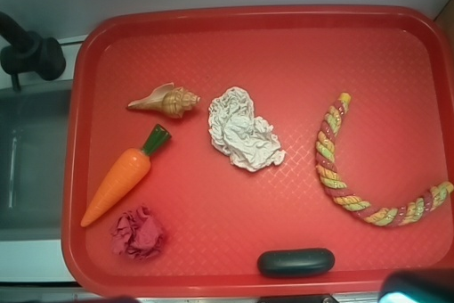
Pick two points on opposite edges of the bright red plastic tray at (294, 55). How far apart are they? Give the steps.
Real size ≈ 29.3 cm
Edge pixels: (263, 7), (271, 294)
Size in pixels = √((271 - 263)² + (294 - 7)²) = 287 px
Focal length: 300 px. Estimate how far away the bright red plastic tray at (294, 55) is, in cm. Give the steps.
Distance = focal length × real size / size in pixels = 300 × 29.3 / 287 = 30.6 cm
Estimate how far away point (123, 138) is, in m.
0.296
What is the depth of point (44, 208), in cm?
29.3
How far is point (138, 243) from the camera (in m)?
0.248
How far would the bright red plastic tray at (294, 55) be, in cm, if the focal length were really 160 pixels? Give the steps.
Distance = focal length × real size / size in pixels = 160 × 29.3 / 287 = 16.3 cm
